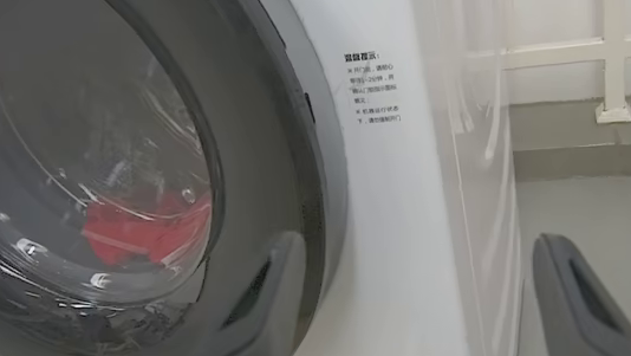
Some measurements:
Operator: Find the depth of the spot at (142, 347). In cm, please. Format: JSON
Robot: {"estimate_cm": 52.0}
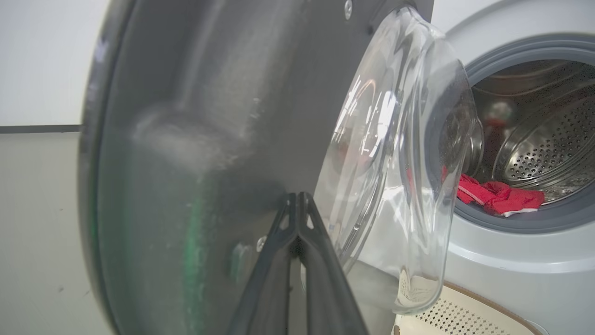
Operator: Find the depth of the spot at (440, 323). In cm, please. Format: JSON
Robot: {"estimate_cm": 55.4}
